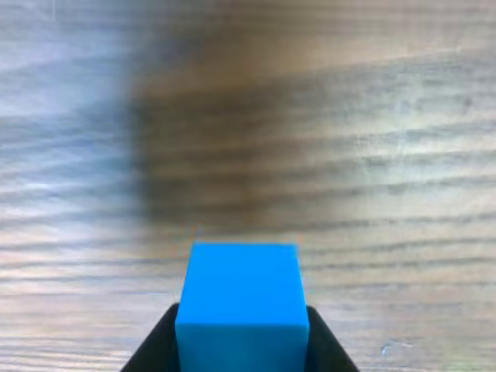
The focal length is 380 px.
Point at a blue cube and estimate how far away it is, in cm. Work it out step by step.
Pixel: (243, 316)
Opposite edges: (175, 322), (307, 324)
Span in the image = √((307 − 175)² + (324 − 322)²) = 132 px
Real span ≈ 2.4 cm
Depth = focal length × real span ÷ span in the image = 380 × 2.4 ÷ 132 = 6.9 cm
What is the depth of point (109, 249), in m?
0.112
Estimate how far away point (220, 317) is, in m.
0.070
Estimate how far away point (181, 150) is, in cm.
9.6
